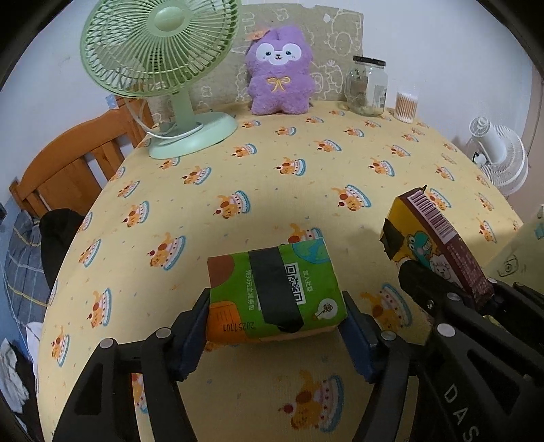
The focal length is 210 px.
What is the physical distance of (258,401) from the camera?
0.312 ft

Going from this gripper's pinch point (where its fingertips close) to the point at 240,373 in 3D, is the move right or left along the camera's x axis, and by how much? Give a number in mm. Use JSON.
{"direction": "left", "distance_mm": 20}

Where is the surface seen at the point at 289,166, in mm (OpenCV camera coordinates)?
(18, -86, 241)

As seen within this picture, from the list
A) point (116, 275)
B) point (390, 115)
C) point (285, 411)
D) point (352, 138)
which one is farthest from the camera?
point (390, 115)

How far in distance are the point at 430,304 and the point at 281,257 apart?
0.274 feet

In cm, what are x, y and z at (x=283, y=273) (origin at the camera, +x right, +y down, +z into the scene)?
(0.5, 1.9, 11.0)

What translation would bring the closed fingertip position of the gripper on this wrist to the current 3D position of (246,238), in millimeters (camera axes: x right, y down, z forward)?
(-23, -35, 43)

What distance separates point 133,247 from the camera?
0.578 feet

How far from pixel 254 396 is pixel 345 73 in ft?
2.034

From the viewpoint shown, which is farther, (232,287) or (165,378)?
(232,287)

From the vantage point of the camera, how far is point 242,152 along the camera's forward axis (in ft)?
0.895

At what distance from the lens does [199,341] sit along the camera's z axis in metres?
0.084

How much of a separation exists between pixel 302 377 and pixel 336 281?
0.203ft

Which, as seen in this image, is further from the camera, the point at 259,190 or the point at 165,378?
the point at 259,190

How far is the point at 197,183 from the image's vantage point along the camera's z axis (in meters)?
0.232

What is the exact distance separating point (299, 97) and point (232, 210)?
0.308 metres

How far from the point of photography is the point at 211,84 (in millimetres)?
393

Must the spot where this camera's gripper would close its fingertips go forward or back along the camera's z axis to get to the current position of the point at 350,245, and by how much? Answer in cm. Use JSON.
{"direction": "forward", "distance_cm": 3.2}

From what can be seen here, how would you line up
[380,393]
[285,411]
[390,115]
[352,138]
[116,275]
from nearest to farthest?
1. [380,393]
2. [285,411]
3. [116,275]
4. [352,138]
5. [390,115]

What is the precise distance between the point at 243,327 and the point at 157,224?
156mm

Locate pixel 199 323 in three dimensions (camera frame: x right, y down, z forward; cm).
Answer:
(-3.5, 3.9, 8.7)

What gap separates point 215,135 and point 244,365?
325 millimetres

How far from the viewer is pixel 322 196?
0.202 m

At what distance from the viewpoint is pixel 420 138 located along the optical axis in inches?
12.20

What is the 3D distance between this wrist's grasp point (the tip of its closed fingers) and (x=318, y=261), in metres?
0.037

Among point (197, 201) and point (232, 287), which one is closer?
point (232, 287)

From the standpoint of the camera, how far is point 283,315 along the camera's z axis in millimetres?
96
